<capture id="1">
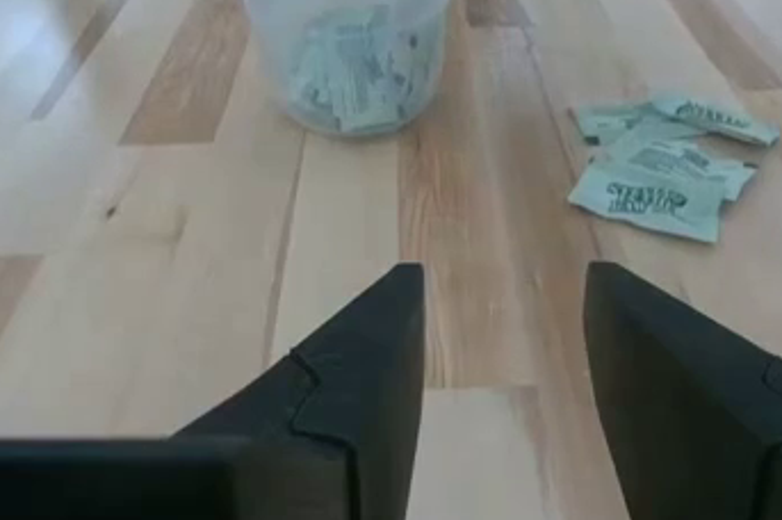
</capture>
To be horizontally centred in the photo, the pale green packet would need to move left.
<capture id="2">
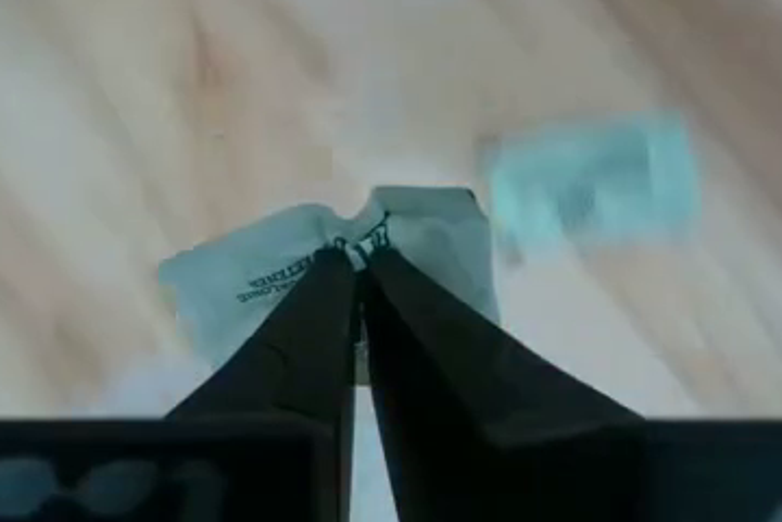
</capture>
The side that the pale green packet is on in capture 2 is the right.
